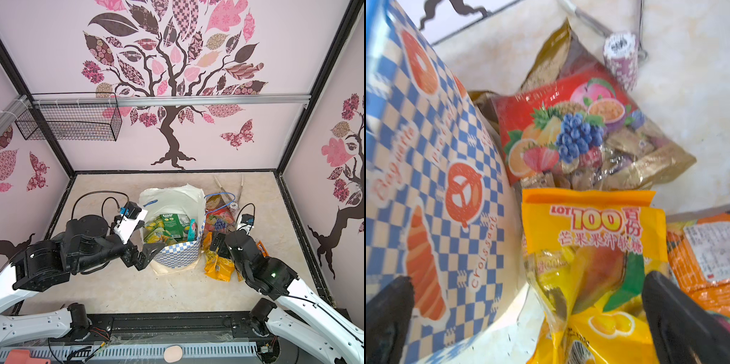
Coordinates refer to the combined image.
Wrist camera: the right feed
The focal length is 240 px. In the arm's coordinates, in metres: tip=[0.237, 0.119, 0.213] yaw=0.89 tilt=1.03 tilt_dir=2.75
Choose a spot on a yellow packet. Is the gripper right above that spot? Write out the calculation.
Yellow packet: pixel (587, 242)
Spot straight below the gripper: (584, 285)
Gap right in the image ~ 0.006 m
Gap up in the image ~ 0.028 m
Image right, in the arm's axes = (cos(yaw), sin(yaw)) = (cos(0.89), sin(0.89)) = (0.629, 0.777)
Image up, in the arm's axes = (-sin(yaw), cos(yaw)) = (-0.777, 0.629)
Move = gap right * image right + gap up * image up = 0.006 * (0.629, 0.777) + 0.028 * (-0.777, 0.629) = (-0.018, 0.022) m
New position = tip + move = (0.237, 0.119) + (-0.018, 0.022) = (0.219, 0.141) m
Length of the move = sqrt((-0.018)**2 + 0.022**2) = 0.028 m
Lined up (within 0.02 m)? 0.028 >= 0.02, so no
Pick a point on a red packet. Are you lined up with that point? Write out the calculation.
Red packet: pixel (564, 124)
Spot straight below the gripper: (584, 285)
Gap right in the image ~ -0.012 m
Gap up in the image ~ 0.159 m
Image right, in the arm's axes = (cos(yaw), sin(yaw)) = (cos(0.89), sin(0.89)) = (0.629, 0.777)
Image up, in the arm's axes = (-sin(yaw), cos(yaw)) = (-0.777, 0.629)
Move = gap right * image right + gap up * image up = -0.012 * (0.629, 0.777) + 0.159 * (-0.777, 0.629) = (-0.131, 0.091) m
New position = tip + move = (0.237, 0.119) + (-0.131, 0.091) = (0.106, 0.210) m
Length of the move = sqrt((-0.131)**2 + 0.091**2) = 0.160 m
Lined up (within 0.02 m)? 0.160 >= 0.02, so no
